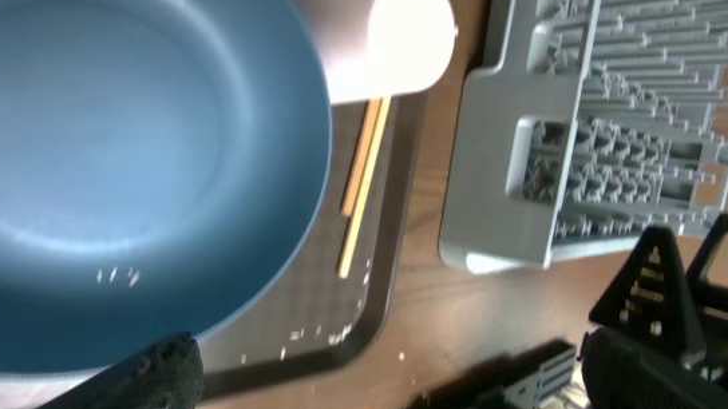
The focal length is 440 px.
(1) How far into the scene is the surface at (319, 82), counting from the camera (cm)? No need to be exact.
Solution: The distance from the camera to the surface at (319, 82) is 23cm.
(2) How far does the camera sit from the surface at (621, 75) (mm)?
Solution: The z-distance from the camera to the surface at (621, 75) is 496mm.
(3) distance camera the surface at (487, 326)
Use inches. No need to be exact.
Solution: The z-distance from the camera to the surface at (487, 326) is 18in.
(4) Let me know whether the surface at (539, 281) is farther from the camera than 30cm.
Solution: Yes.
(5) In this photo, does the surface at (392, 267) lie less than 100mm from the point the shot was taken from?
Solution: No.
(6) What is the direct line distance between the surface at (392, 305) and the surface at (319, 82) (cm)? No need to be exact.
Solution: From the surface at (392, 305) to the surface at (319, 82) it is 21cm.
